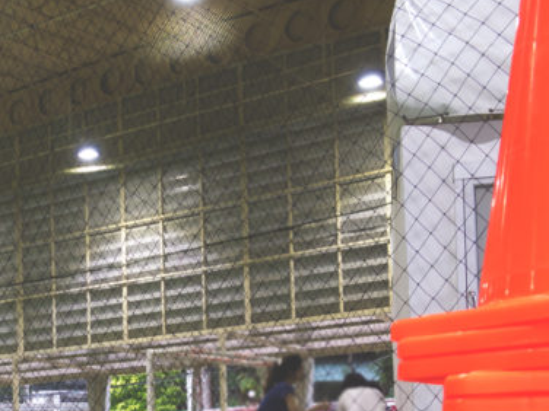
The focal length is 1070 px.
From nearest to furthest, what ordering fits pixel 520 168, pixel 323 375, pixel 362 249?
pixel 520 168, pixel 362 249, pixel 323 375

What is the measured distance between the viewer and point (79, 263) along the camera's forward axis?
839 inches

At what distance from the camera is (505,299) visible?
2.33 metres

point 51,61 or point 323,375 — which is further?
point 323,375

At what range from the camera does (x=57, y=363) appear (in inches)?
876

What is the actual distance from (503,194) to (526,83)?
0.87 feet

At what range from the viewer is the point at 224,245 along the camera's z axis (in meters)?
19.7

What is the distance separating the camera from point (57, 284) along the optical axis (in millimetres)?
21542

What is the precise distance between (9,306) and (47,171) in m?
3.04

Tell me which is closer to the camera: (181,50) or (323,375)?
(181,50)

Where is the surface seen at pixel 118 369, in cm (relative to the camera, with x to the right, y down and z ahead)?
(-322, 340, 2189)

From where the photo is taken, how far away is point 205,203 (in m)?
20.0

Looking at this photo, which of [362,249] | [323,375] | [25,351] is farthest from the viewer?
[323,375]

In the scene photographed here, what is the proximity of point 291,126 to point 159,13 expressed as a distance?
118 inches

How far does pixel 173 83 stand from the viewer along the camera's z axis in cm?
2050

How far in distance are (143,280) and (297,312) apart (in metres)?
3.50

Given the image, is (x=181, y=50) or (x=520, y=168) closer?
(x=520, y=168)

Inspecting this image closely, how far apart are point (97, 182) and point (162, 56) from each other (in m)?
3.00

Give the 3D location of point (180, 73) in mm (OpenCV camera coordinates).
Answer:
(-1800, -2495, 20376)

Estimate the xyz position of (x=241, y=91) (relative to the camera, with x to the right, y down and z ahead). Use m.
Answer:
(-0.62, -2.07, 19.65)

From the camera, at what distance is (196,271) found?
1990cm

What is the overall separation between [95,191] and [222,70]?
3727mm

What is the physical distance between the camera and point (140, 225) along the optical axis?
20709 millimetres
